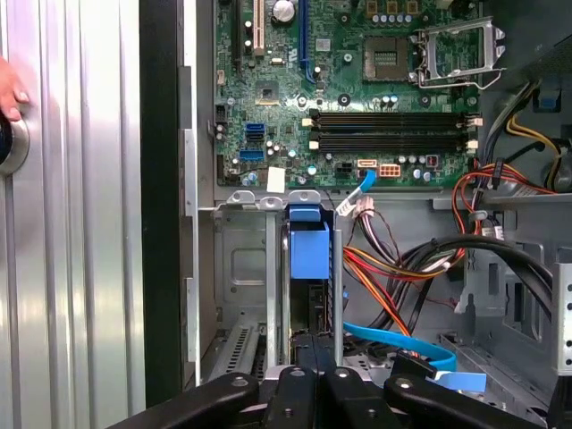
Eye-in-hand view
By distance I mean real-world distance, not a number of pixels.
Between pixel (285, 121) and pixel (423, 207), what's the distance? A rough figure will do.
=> roughly 16 cm
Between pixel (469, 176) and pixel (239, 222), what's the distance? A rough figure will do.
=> roughly 22 cm
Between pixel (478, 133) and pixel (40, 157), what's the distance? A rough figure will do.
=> roughly 44 cm
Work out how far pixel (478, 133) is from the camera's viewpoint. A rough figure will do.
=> I'd say 34 cm.
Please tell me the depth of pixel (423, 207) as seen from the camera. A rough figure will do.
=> Close to 34 cm.
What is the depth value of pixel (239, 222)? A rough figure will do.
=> Around 35 cm.
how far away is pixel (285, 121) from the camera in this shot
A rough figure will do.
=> 33 cm from the camera.
